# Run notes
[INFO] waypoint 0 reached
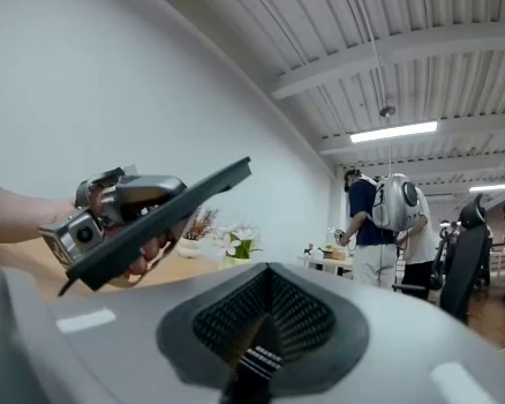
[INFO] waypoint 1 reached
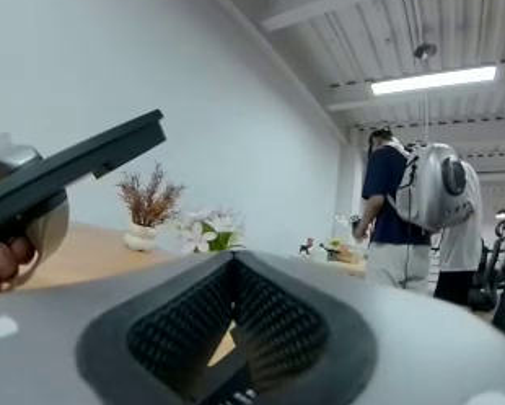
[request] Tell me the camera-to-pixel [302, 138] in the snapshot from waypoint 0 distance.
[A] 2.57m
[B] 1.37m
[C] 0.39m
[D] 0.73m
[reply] [A] 2.57m
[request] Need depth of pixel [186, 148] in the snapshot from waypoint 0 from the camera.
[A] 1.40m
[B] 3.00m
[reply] [A] 1.40m
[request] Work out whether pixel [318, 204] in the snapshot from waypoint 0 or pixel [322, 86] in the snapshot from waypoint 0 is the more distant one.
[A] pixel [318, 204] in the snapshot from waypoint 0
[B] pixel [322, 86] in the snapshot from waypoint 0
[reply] [A] pixel [318, 204] in the snapshot from waypoint 0
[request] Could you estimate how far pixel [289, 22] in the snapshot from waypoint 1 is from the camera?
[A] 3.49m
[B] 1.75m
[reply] [B] 1.75m
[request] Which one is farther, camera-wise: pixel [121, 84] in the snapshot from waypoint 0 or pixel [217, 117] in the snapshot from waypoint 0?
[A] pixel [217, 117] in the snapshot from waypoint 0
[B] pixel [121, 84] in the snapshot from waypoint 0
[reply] [A] pixel [217, 117] in the snapshot from waypoint 0
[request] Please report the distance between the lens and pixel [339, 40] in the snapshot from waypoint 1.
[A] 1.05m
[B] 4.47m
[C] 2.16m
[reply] [C] 2.16m
